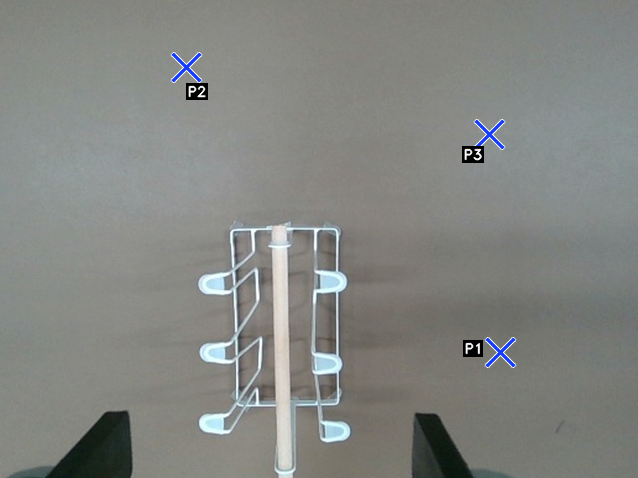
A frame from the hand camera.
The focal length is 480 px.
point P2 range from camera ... 57.6 cm
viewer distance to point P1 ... 62.1 cm
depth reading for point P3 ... 59.6 cm
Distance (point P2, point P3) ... 37.5 cm
